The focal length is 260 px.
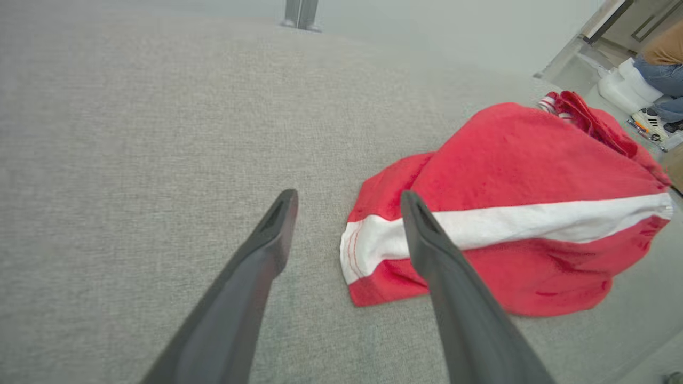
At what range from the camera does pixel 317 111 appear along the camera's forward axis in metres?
0.253

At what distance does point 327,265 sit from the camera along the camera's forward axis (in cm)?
17.6

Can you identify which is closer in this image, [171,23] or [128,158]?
[128,158]

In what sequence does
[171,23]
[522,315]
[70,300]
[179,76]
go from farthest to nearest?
[171,23]
[179,76]
[522,315]
[70,300]

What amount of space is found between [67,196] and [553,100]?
1.963 feet

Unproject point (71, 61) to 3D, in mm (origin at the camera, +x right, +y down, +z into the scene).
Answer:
(-231, -104, 210)

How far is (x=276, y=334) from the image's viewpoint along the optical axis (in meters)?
0.148

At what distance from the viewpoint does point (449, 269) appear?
0.072 m

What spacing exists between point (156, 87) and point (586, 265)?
379 millimetres

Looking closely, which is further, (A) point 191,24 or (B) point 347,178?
(A) point 191,24

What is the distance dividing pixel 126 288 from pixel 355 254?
13.0cm

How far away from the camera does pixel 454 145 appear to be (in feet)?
0.626

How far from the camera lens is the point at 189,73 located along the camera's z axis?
23.6cm

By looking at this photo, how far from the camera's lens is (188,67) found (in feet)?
0.791

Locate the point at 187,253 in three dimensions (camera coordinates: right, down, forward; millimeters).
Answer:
(-92, 42, 155)

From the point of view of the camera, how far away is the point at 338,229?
0.191 meters

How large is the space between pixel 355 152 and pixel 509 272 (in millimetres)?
153

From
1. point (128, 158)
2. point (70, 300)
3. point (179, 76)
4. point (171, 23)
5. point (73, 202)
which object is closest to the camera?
point (70, 300)

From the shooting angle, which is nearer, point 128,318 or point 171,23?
point 128,318

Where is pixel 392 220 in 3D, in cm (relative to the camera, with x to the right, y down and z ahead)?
(3.3, 2.4, 16.7)

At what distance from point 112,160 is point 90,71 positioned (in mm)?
105

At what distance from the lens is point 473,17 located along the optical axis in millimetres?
750

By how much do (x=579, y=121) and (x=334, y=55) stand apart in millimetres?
375
